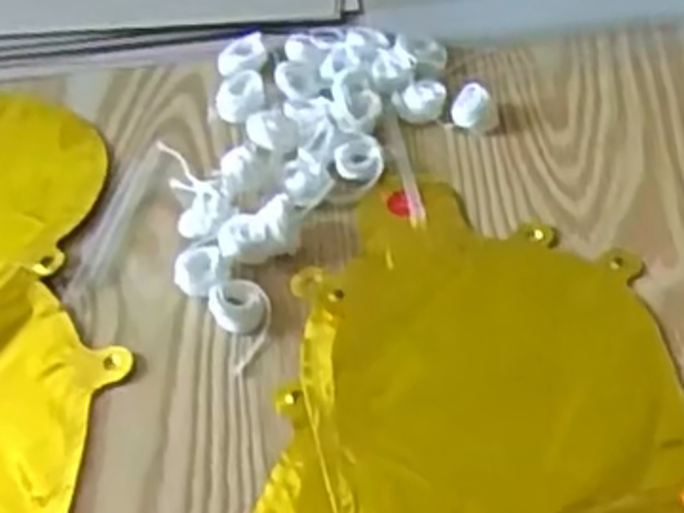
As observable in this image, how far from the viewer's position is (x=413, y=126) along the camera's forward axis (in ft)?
1.65

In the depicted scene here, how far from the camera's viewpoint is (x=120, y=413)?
41.2 centimetres

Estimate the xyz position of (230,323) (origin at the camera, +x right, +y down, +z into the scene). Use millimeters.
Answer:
(-42, 26, 432)

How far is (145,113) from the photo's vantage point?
0.53 meters

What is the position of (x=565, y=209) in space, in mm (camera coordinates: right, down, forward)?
(92, -19, 463)

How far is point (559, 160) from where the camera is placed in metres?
0.48

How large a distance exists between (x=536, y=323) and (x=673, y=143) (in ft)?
0.40

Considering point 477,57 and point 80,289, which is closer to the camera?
point 80,289

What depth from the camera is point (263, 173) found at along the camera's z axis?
1.591 feet

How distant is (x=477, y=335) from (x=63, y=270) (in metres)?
0.17

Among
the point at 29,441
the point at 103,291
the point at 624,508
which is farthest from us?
the point at 103,291

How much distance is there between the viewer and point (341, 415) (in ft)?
1.32

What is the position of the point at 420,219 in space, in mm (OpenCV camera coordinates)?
(32, -15, 464)

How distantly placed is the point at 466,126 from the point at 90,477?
222 mm

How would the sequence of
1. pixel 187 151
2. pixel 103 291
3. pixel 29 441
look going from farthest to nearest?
pixel 187 151 → pixel 103 291 → pixel 29 441

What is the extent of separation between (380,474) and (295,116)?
0.583 feet

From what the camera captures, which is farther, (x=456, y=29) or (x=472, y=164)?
(x=456, y=29)

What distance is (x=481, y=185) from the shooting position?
18.79 inches

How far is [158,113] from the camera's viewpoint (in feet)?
1.73

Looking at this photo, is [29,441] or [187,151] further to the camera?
[187,151]

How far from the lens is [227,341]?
43.2 cm

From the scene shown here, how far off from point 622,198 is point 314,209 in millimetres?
128

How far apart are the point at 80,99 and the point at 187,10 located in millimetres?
82
